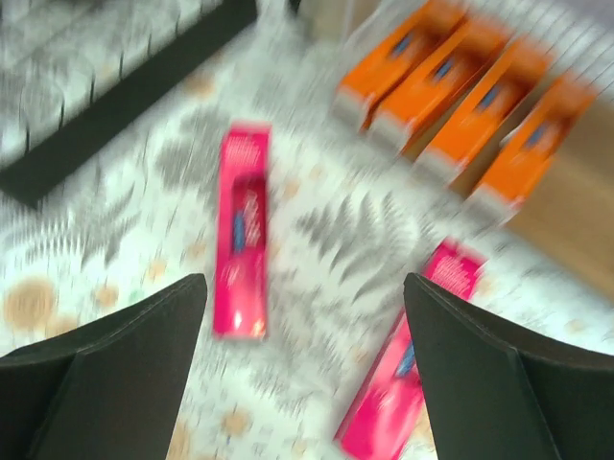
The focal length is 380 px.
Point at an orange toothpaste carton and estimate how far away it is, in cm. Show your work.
Location: (523, 162)
Endpoints: (511, 136), (550, 163)
Size in pixels = sqrt((550 - 511)**2 + (163 - 136)**2) = 47 px
Actual size ~ 3.7 cm
Depth = focal length * actual size / size in pixels = 380 * 3.7 / 47 = 29.9 cm
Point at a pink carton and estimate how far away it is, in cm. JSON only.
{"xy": [240, 311], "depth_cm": 25.8}
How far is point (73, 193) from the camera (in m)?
0.319
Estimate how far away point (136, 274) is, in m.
0.298
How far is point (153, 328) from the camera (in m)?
0.099
